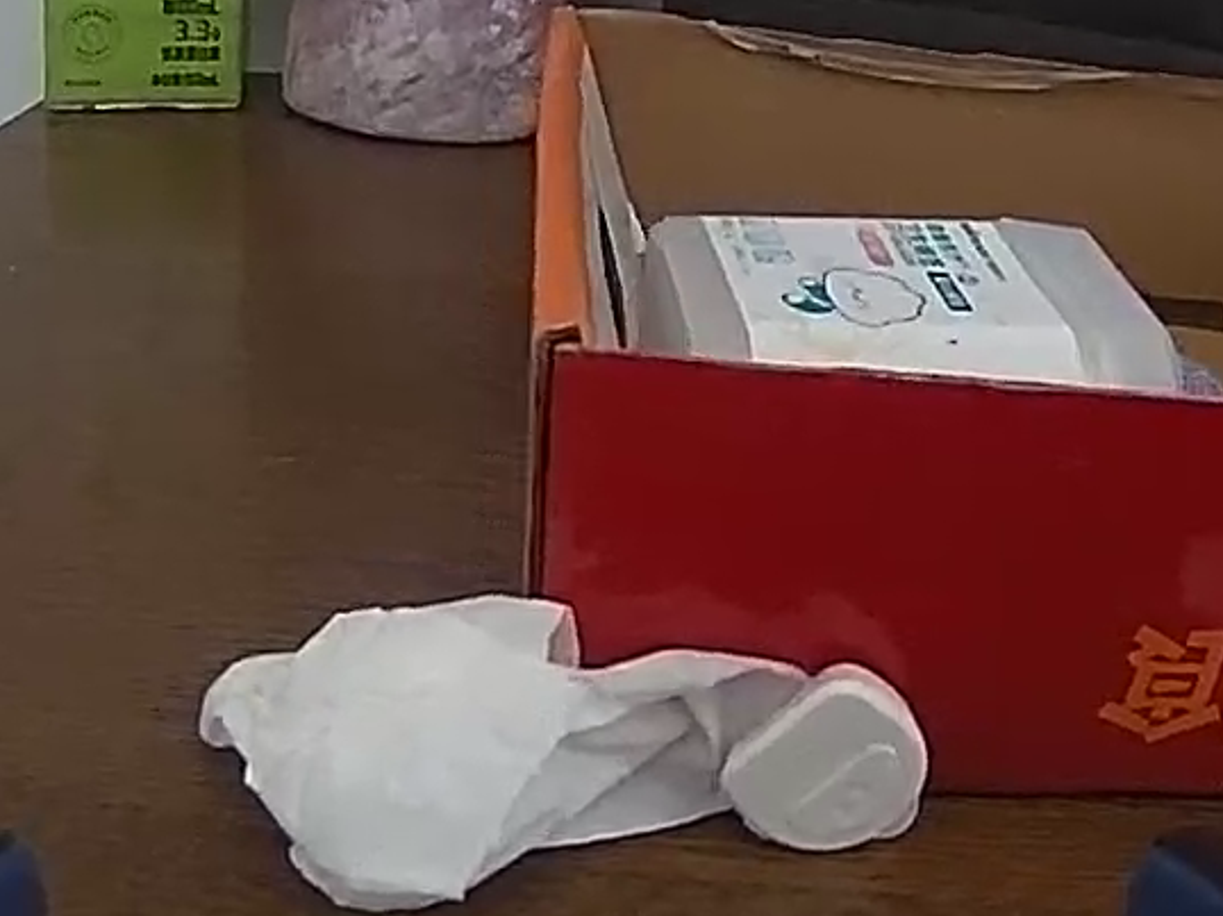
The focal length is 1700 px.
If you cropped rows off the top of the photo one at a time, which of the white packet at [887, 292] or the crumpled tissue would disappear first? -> the white packet
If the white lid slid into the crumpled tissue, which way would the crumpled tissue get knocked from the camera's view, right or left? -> left
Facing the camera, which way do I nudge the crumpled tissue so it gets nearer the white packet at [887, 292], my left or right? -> left
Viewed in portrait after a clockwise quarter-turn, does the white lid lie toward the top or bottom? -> bottom
